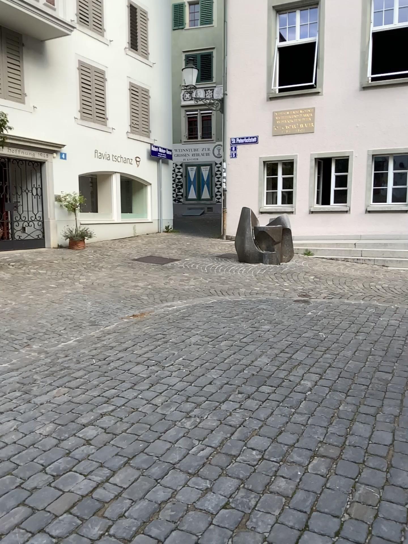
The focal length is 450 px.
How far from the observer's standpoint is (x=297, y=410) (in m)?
3.05

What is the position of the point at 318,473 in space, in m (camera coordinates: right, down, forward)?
(0.59, 1.06, 2.35)

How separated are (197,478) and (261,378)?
141 centimetres

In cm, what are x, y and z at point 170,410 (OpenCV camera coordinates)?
(-24, 95, 306)

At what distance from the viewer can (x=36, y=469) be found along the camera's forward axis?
2.38 m

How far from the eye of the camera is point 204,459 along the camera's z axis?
247cm

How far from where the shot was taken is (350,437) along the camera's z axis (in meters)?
2.70

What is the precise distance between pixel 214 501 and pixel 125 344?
8.24 ft

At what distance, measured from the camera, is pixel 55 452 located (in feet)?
8.34

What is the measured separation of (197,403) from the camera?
315cm

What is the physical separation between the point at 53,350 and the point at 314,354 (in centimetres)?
245

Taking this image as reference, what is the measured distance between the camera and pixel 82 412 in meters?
3.03

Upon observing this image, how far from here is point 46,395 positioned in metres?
3.29

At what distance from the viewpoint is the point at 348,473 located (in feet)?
7.72

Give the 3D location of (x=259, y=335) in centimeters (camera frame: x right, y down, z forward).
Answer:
(57, 69, 476)

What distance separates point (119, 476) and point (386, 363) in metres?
2.60
